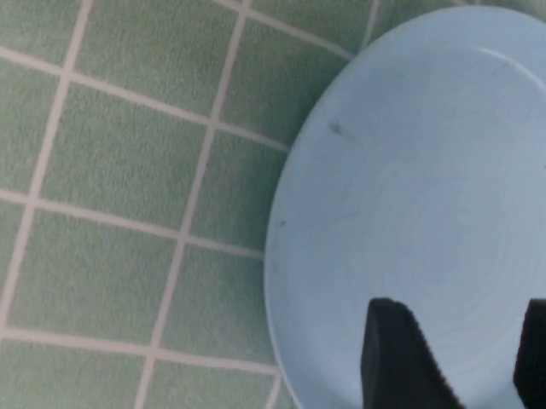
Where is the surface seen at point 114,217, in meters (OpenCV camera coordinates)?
(-0.047, 0.002, 0.160)

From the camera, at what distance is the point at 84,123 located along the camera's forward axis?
155 mm

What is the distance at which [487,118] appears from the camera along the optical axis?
0.199 metres

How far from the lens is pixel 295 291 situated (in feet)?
0.592

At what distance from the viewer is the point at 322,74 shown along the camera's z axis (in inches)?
7.04

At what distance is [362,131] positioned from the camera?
18.4 cm

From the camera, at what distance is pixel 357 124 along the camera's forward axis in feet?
0.601

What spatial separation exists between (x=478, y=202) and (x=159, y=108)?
4.93 inches

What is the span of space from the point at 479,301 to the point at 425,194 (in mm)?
50

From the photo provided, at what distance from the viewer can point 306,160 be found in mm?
177

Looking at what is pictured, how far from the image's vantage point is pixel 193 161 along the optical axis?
16.6cm

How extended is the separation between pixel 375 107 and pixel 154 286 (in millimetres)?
98

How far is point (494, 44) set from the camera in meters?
0.195

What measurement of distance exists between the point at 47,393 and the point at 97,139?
79 mm

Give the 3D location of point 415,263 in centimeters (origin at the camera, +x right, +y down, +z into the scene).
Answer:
(5.5, 2.0, 19.5)

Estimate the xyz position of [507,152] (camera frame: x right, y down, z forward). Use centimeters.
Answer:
(9.4, -2.3, 20.4)

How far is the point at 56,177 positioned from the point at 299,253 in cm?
8.2

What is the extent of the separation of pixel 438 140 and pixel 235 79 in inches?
3.13
